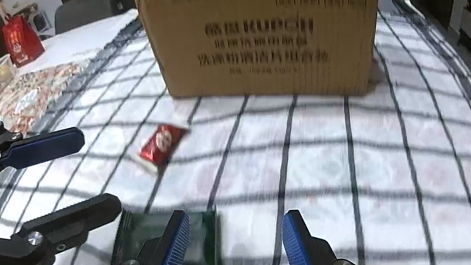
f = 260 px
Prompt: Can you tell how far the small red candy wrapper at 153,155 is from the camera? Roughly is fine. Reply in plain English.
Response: 24 cm from the camera.

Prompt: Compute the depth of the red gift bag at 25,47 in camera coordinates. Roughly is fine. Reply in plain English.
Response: 65 cm from the camera.

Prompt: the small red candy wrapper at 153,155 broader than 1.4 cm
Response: Yes

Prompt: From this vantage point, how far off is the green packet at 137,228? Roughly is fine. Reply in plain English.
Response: I'd say 20 cm.

